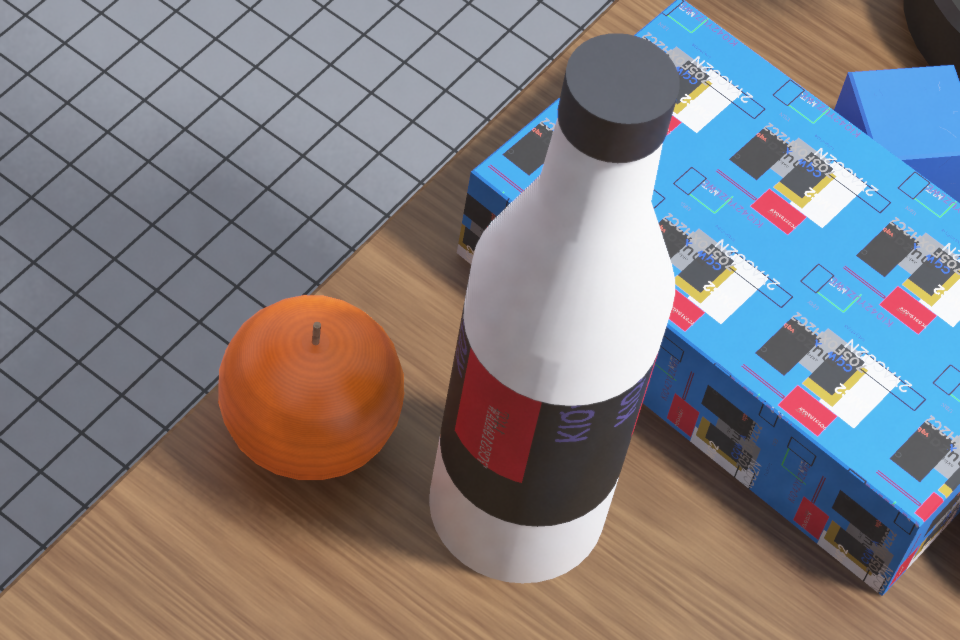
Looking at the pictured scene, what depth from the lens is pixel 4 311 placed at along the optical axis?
1.577m

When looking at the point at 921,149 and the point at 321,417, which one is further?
the point at 921,149

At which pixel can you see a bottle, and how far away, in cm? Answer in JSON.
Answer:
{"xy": [561, 328], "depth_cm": 69.3}

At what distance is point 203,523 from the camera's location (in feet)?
2.672

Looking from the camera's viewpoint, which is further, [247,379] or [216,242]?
[216,242]

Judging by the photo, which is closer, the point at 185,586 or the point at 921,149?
the point at 185,586

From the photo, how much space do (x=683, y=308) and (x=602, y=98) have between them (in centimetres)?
19.7

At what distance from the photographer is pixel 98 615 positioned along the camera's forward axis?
0.792m

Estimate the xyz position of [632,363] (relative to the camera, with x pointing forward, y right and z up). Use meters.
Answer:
(0.711, 0.044, -0.013)

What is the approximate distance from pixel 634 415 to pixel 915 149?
0.192 meters

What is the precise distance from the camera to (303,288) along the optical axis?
1612 mm

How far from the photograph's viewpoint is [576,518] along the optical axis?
784 millimetres

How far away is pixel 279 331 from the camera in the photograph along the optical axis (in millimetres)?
793

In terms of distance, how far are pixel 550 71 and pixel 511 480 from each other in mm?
228

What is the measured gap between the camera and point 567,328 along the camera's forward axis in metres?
0.692

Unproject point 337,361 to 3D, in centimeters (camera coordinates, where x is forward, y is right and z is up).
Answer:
(78.9, -4.6, -1.3)

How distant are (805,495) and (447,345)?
137mm

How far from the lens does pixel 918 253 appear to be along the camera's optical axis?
0.843 m
